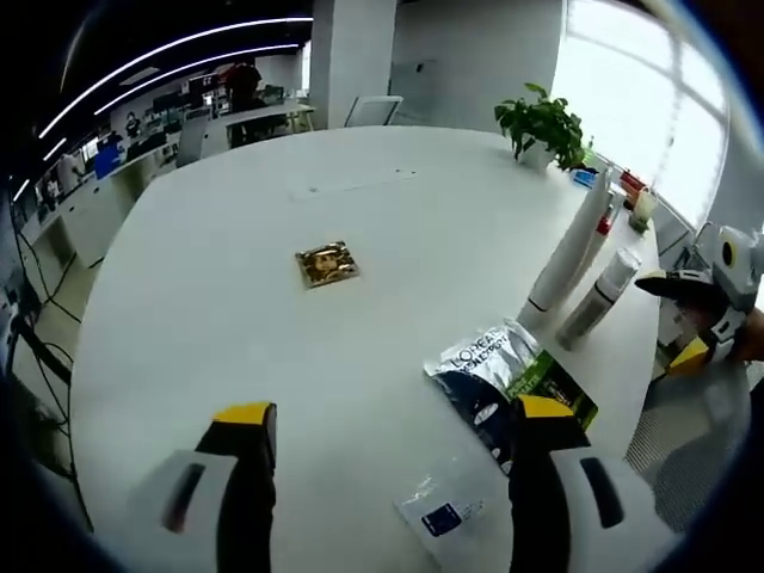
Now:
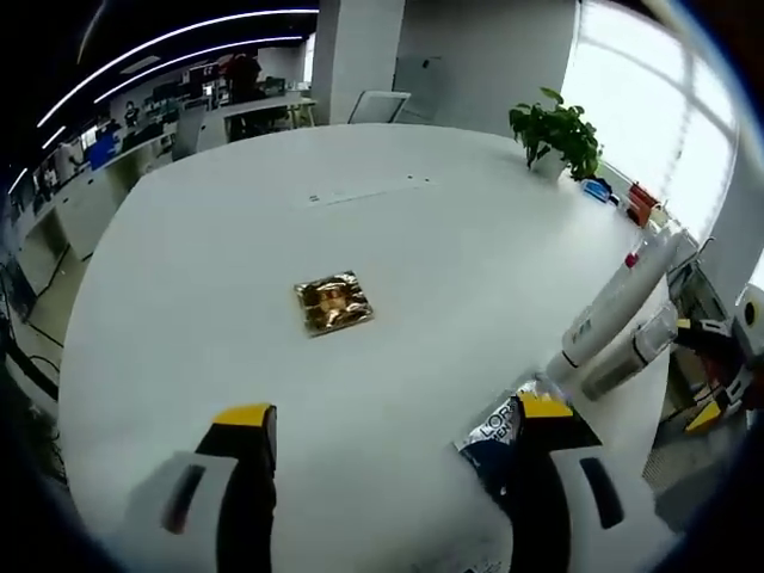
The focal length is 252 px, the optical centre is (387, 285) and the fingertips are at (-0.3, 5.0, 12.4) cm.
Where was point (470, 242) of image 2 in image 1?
[451, 220]
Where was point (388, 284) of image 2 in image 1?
[376, 256]
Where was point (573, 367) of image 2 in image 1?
[541, 311]
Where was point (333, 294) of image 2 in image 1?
[327, 258]
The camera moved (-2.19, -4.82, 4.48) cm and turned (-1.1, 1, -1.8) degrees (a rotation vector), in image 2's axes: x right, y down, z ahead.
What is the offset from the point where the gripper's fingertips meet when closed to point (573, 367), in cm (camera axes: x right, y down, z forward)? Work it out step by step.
In image 1: (541, 311)
Lens distortion: too large to triangulate
Estimated depth ≈ 17.7 cm
Right of the camera ≈ 17.3 cm
Down from the camera ≈ 7.6 cm
Offset = (right, down, depth) - fingertips = (17.3, 7.6, 17.7) - (-0.3, 5.0, 12.4) = (17.6, 2.6, 5.3) cm
Between the fingers? no
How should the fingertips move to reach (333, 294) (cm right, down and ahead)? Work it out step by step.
In image 1: (327, 258)
Lens distortion: small
Corrected for the turn = (327, 258) rotated by (1.1, -1, 1.8) degrees = (323, 251)
Disparity in y = 251 - 294 = -43 px
Pixels from centre = 251 - 285 = -34 px
Depth = (focal length × move down - pixels from centre × move ahead) / disparity = (252 × (-4.82) - (-34) × 4.48) / (-43) = (-1214.64 - (-152.32)) / (-43) = -1062.32 / (-43) = 24.7 cm
Right of the camera = (x - centre x) × depth / focal length = (333 - 387) × 24.7 / 252 = -5.3 cm
Down from the camera = (y - centre y) × depth / focal length = (294 - 285) × 24.7 / 252 = 0.9 cm
Offset = (right, down, depth) - fingertips = (-5.3, 0.9, 24.7) - (-0.3, 5.0, 12.4) = (-5.0, -4.1, 12.3) cm
Between the fingers? no
